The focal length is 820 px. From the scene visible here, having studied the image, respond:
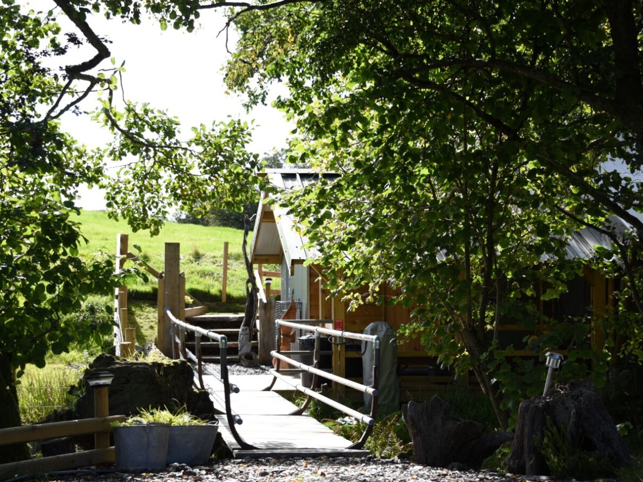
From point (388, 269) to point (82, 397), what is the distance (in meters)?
3.45

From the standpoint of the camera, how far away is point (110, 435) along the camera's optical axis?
23.2 feet

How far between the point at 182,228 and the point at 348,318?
36.5m

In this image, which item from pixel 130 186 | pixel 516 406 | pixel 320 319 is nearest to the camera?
pixel 516 406

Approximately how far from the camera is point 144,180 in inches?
375

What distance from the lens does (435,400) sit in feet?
23.9

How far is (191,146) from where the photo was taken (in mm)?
8953

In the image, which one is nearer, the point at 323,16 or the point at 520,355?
the point at 323,16

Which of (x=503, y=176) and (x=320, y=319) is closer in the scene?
(x=503, y=176)

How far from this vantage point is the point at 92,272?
6.56 metres

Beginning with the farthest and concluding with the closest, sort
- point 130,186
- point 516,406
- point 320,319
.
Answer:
point 320,319 → point 130,186 → point 516,406

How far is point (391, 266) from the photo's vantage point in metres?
7.78

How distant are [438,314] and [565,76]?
2488 millimetres

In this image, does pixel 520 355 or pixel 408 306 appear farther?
pixel 520 355

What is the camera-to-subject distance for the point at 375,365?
796 cm

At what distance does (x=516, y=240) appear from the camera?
8.02m

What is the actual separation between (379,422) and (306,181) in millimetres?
6132

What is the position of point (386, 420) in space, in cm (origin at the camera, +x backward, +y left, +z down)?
(-1020, -80, 223)

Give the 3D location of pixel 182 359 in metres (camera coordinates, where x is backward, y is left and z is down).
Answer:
(-9.67, 1.64, 1.40)

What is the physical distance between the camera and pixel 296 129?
791 cm

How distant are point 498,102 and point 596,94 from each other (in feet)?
3.13

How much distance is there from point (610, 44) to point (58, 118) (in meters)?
5.42

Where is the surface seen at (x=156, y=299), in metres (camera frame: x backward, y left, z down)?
(-26.38, 5.34, 1.90)
